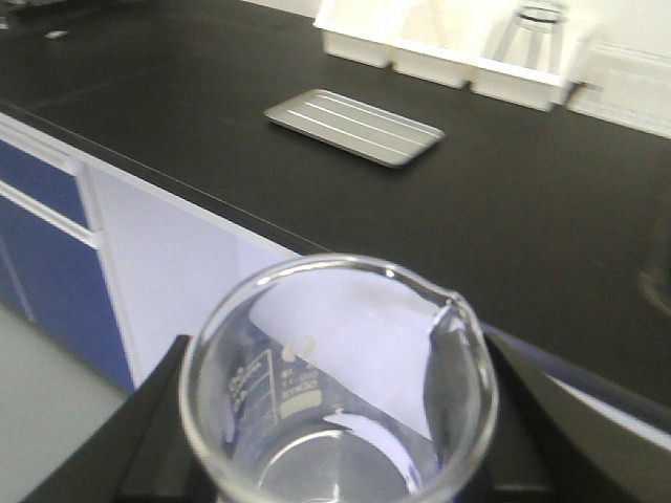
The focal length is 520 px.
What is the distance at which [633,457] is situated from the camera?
7.2cm

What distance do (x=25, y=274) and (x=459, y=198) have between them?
1029 millimetres

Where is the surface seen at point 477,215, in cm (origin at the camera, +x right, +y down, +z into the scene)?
(16.8, -2.3, 62.2)

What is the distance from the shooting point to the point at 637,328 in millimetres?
486

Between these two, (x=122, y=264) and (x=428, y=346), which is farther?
(x=122, y=264)

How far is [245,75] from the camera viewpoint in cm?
95.4

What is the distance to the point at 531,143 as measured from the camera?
2.622 ft

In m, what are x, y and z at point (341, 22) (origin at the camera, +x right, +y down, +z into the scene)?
(0.009, -0.438, 1.077)

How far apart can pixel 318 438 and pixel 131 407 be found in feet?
0.169

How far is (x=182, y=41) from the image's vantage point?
43.24 inches

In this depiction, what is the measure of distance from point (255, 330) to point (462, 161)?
66.2 centimetres

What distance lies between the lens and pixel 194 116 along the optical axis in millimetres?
803

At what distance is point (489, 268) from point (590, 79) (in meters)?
0.549

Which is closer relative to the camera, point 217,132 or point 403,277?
point 403,277

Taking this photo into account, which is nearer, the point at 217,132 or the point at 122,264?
the point at 217,132

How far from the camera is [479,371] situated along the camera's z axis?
103mm

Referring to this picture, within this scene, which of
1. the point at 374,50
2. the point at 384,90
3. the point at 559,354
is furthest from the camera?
the point at 374,50

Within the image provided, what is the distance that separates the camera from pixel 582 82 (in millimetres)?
1014

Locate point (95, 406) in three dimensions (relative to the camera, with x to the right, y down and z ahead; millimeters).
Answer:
(-595, 426, 1293)

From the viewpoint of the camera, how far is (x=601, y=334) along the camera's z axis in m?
0.477

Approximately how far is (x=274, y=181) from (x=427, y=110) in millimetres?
342

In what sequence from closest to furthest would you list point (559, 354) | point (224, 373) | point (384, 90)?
point (224, 373)
point (559, 354)
point (384, 90)

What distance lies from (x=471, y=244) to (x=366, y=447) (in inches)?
18.60
